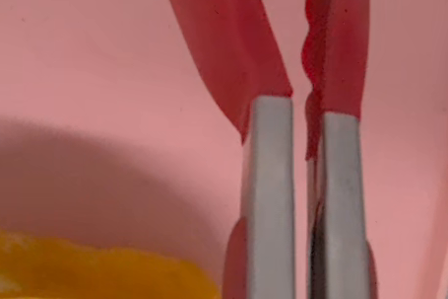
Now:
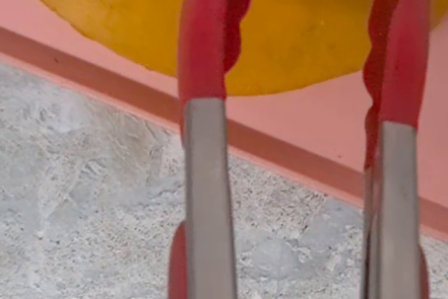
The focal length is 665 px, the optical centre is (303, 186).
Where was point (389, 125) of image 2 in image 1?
moved
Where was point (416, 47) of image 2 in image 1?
moved
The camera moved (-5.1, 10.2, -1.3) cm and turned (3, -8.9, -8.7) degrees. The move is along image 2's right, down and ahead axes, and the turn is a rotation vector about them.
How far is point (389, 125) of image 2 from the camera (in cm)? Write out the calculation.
Match in image 1: it moved, so can't triangulate
Estimated depth: about 9.7 cm
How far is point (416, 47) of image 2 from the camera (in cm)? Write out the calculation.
Match in image 1: it moved, so can't triangulate
Estimated depth: about 10.5 cm
